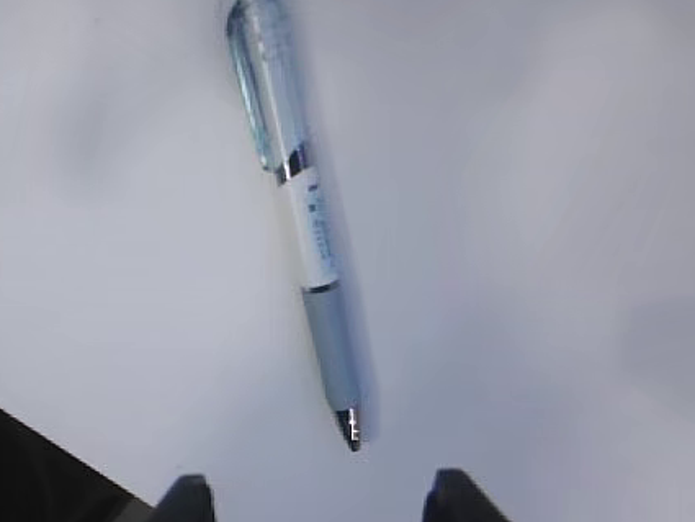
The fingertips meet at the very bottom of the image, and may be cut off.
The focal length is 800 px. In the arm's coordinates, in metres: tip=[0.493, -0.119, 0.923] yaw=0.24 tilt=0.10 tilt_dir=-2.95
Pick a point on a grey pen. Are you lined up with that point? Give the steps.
Grey pen: pixel (257, 23)
Spot straight below the gripper: (348, 237)
Gap right in the image: about -0.026 m
Gap up in the image: about 0.059 m
Image right, in the arm's axes = (cos(yaw), sin(yaw)) = (cos(0.24), sin(0.24)) = (0.971, 0.238)
Image up, in the arm's axes = (-sin(yaw), cos(yaw)) = (-0.238, 0.971)
Move = gap right * image right + gap up * image up = -0.026 * (0.971, 0.238) + 0.059 * (-0.238, 0.971) = (-0.039, 0.051) m
Goal = tip + move = (0.493, -0.119) + (-0.039, 0.051) = (0.454, -0.068) m
Distance to move = sqrt((-0.039)^2 + 0.051^2) = 0.064 m
Lined up (within 0.02 m)? 0.064 >= 0.02, so no
